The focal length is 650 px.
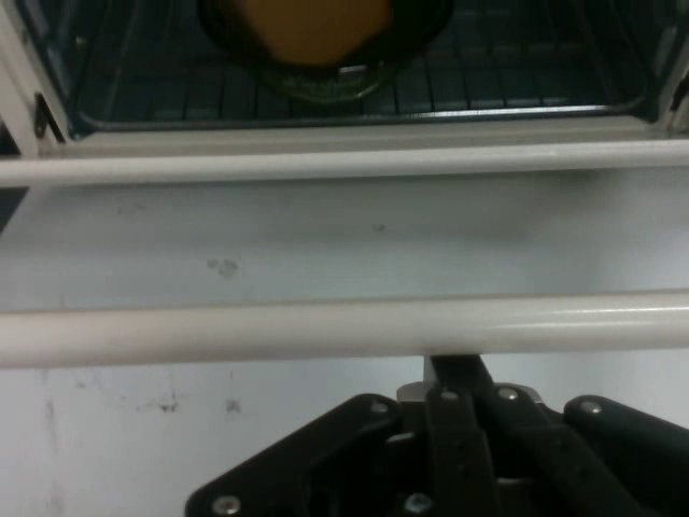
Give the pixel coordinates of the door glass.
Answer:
(322, 231)

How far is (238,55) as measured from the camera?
41.9 cm

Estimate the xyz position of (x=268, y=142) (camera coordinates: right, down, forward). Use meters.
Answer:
(-0.046, -0.070, 0.394)

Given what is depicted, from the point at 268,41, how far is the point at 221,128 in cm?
6.3

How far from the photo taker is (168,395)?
354mm

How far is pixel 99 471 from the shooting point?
33.3cm

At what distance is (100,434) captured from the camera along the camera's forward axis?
343mm

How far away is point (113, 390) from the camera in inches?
14.04

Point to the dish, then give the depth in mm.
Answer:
[322, 75], 424 mm

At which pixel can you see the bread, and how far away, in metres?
(313, 28), 0.411 metres

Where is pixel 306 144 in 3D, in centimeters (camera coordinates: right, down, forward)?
(-2.3, -6.8, 39.2)

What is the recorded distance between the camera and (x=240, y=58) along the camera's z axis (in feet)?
1.38

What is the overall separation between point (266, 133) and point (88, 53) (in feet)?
0.50

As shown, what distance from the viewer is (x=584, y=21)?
1.558 ft

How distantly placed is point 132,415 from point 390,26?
0.28m

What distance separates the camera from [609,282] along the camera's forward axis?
0.40m

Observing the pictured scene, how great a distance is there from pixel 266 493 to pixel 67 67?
15.44 inches
